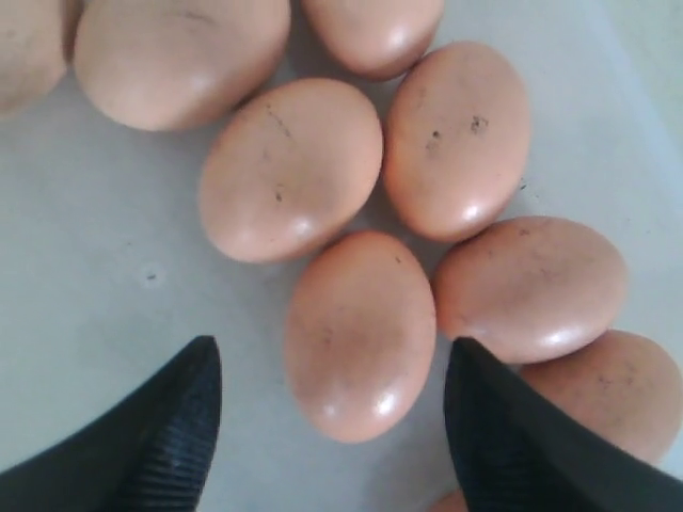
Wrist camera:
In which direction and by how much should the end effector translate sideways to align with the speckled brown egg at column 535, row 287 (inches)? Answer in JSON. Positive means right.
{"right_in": 2.0}
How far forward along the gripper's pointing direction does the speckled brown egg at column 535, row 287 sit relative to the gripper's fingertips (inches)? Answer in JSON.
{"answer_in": 0.8}
